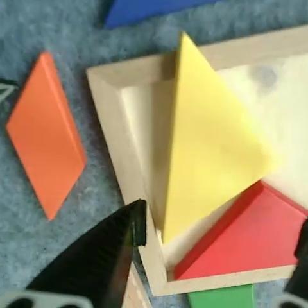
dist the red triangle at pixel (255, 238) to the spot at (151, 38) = 10.0 centimetres
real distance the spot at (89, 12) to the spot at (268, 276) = 14.5 centimetres
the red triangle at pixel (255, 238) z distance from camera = 13.5 centimetres
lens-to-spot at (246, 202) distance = 13.0 centimetres
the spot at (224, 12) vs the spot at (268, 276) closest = the spot at (224, 12)
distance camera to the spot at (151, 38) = 11.2 centimetres
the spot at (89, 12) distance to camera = 10.9 centimetres
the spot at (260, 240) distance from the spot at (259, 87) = 7.1 centimetres
